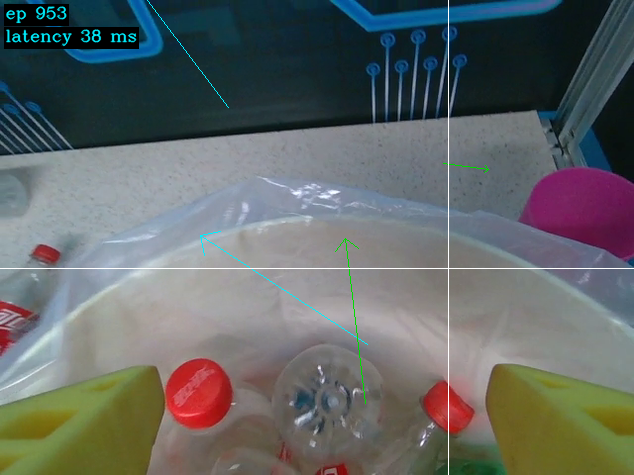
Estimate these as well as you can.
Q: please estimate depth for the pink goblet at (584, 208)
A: 301 mm.
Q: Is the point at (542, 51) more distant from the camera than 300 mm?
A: Yes.
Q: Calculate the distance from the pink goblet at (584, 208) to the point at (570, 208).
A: 10 mm.
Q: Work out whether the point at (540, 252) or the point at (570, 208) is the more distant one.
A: The point at (570, 208).
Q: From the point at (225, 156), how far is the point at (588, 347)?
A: 530 mm.
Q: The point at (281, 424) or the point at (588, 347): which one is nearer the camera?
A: The point at (588, 347).
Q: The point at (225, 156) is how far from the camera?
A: 581 mm.
